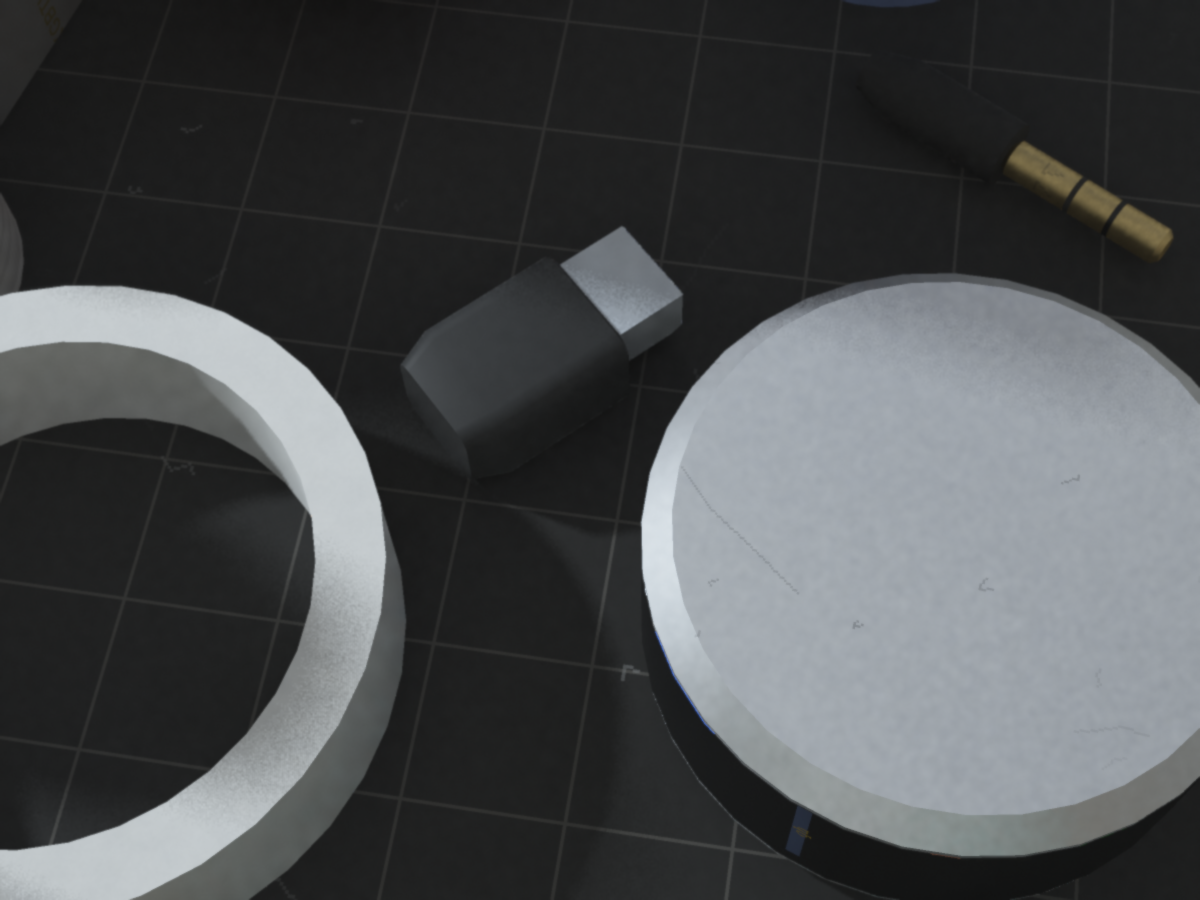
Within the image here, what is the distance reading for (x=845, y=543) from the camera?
0.237 m

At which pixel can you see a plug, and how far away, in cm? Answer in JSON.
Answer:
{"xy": [539, 354], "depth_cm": 27.1}

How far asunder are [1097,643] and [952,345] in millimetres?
47

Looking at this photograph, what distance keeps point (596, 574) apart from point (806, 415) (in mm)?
47

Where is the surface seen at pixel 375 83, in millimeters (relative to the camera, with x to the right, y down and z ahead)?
(-40, -65, 317)

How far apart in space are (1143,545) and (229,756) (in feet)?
0.404

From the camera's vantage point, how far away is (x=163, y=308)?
268 millimetres

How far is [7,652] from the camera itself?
0.885ft

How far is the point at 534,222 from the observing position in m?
0.303

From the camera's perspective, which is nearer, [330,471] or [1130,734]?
[1130,734]

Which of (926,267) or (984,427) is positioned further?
(926,267)

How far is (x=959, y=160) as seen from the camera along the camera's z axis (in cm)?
30.0

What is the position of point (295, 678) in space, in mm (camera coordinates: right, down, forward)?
(-41, 31, 241)

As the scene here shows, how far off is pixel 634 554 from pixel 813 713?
56 mm

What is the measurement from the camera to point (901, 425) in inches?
9.63

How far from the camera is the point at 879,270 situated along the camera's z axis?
0.975 feet

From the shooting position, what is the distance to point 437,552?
276mm

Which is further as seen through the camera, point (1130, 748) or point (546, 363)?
point (546, 363)
